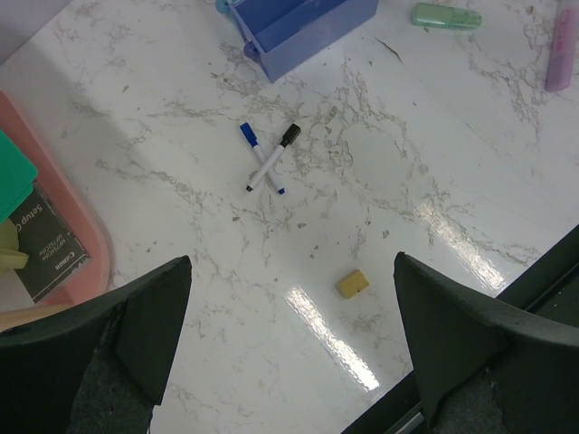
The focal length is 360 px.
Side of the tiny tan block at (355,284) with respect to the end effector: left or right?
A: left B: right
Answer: B: right
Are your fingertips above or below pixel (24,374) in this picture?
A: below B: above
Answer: B: above
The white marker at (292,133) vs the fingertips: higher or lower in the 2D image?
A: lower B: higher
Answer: B: higher
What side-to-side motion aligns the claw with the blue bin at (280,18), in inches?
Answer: Left by 0.7 inches.
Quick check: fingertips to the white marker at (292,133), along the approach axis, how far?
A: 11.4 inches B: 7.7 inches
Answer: A: 11.4 inches
